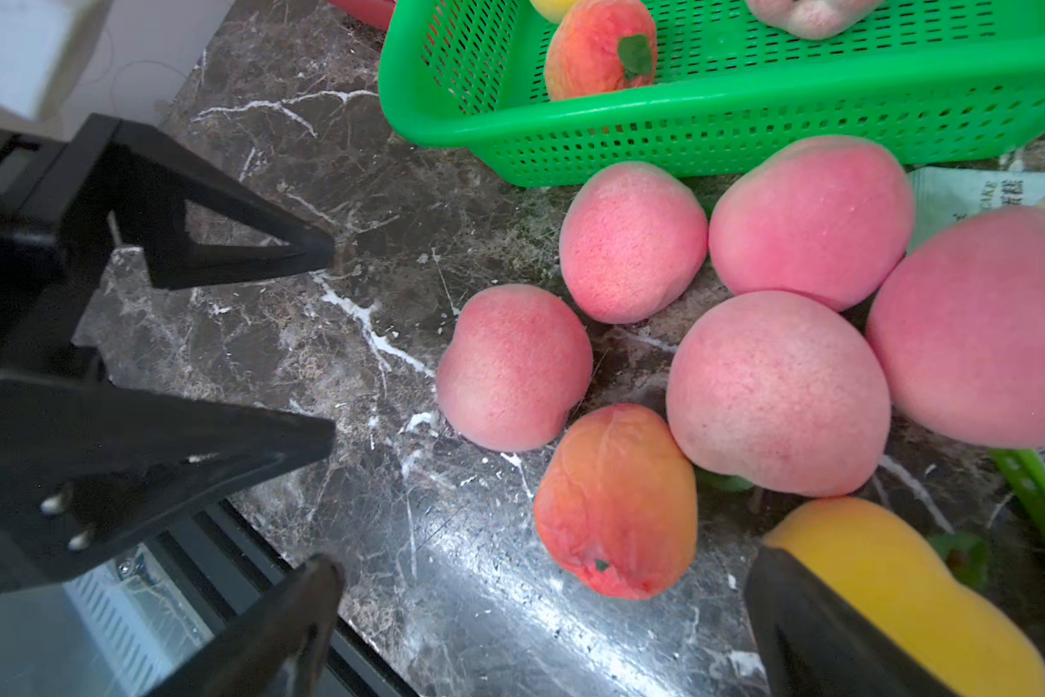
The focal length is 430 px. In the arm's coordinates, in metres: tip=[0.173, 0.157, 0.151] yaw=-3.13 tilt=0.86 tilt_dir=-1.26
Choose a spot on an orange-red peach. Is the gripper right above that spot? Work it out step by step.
Orange-red peach: at (615, 508)
Going straight down, the gripper lands at: (614, 541)
Gap right in the picture ≈ 0.001 m
Gap up in the picture ≈ 0.011 m
Picture right, in the arm's axes = (cos(yaw), sin(yaw)) = (cos(-3.13), sin(-3.13)) = (-1.000, -0.012)
Picture up, in the arm's axes = (-sin(yaw), cos(yaw)) = (0.012, -1.000)
Move = gap right · picture right + gap up · picture up = 0.001 · (-1.000, -0.012) + 0.011 · (0.012, -1.000) = (-0.001, -0.011) m
New position = tip + move = (0.173, 0.157) + (-0.001, -0.011) = (0.172, 0.146) m
Distance to move = √((-0.001)² + (-0.011)²) = 0.011 m
Lined up (within 0.02 m)? 0.011 < 0.02, so yes
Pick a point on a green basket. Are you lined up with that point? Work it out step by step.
Green basket: at (925, 81)
Going straight down, the gripper lands at: (614, 541)
Gap right in the picture ≈ 0.119 m
Gap up in the picture ≈ 0.140 m
Picture right, in the arm's axes = (cos(yaw), sin(yaw)) = (cos(-3.13), sin(-3.13)) = (-1.000, -0.012)
Picture up, in the arm's axes = (-sin(yaw), cos(yaw)) = (0.012, -1.000)
Move = gap right · picture right + gap up · picture up = 0.119 · (-1.000, -0.012) + 0.140 · (0.012, -1.000) = (-0.117, -0.141) m
New position = tip + move = (0.173, 0.157) + (-0.117, -0.141) = (0.056, 0.016) m
Distance to move = √((-0.117)² + (-0.141)²) = 0.183 m
Lined up (within 0.02 m)? 0.183 ≥ 0.02, so no
